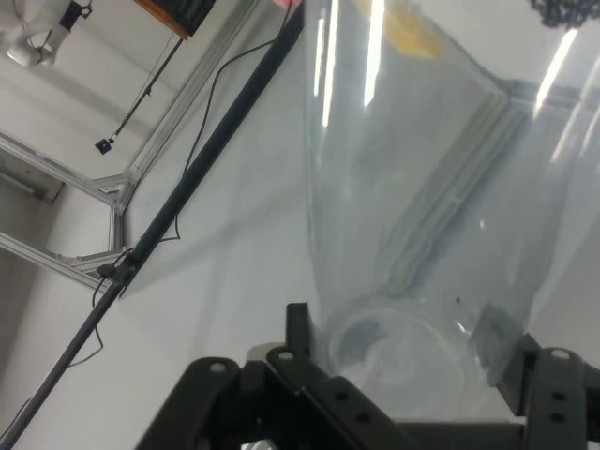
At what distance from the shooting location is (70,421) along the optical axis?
6.827 ft

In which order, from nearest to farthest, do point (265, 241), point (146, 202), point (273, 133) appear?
point (265, 241), point (273, 133), point (146, 202)

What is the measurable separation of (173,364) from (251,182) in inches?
23.26

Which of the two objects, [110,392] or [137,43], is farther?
[137,43]

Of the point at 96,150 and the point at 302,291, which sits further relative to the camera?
the point at 96,150

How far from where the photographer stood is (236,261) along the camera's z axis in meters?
1.588

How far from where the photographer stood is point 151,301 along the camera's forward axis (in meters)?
2.006

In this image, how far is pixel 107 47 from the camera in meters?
3.555

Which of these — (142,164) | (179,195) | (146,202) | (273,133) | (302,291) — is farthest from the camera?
(142,164)

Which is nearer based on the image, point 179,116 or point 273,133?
point 273,133

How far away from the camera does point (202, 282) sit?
1.710 metres

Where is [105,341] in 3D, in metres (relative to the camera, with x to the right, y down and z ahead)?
(-0.747, 0.450, 2.187)

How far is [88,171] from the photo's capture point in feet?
12.514

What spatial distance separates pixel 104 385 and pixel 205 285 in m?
0.623

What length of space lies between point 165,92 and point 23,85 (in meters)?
0.877

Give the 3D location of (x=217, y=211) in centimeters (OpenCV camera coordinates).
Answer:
(-27.8, -4.4, 190.3)

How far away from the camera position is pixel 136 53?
11.728ft

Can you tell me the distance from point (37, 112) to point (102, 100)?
425 millimetres

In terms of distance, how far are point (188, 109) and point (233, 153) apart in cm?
134.1

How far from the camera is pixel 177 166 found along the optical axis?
2.846 metres

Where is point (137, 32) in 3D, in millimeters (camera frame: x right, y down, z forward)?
(-1008, -1188, 3531)

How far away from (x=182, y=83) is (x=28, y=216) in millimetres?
1802

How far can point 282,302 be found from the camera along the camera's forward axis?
1276 mm
